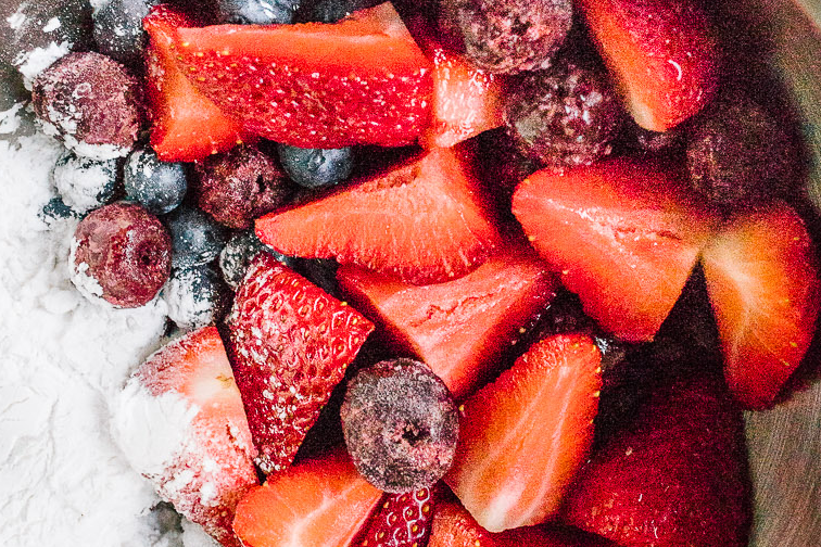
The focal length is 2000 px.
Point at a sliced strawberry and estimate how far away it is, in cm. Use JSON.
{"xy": [315, 78], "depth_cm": 36.3}
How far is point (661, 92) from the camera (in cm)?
35.6
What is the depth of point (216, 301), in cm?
38.8
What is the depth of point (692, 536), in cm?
36.3
